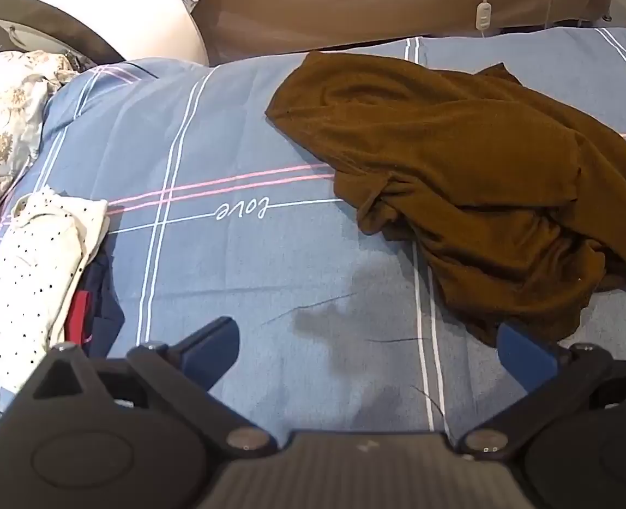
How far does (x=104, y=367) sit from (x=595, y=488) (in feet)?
0.338

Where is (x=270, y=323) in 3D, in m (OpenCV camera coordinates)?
(-0.042, 0.067, 0.389)

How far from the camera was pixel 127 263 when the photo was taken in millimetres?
465

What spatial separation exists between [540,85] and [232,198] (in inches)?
15.28

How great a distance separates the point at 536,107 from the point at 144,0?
0.887 meters

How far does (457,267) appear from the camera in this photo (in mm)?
326

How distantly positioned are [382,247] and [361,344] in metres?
0.095

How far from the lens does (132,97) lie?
58.1 cm

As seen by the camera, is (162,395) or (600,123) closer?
(162,395)

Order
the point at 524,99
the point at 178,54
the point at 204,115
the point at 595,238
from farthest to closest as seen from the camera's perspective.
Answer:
the point at 178,54
the point at 204,115
the point at 524,99
the point at 595,238

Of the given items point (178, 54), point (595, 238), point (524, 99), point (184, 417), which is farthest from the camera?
point (178, 54)

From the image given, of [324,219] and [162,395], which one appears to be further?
[324,219]

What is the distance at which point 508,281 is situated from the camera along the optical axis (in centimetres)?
32.0

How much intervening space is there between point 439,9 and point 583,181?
36.94 inches

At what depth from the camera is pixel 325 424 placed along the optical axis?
340 mm

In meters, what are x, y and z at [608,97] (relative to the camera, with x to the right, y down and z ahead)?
(0.348, -0.183, 0.359)

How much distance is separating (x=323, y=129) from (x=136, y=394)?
1.250ft

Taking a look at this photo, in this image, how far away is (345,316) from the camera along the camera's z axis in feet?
1.218

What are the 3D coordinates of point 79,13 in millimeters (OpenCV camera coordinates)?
(-485, -456, 599)

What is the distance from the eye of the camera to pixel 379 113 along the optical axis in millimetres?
427

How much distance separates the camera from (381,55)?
47.6 centimetres

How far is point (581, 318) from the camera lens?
30.1cm

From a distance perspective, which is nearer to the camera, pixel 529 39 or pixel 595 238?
pixel 595 238
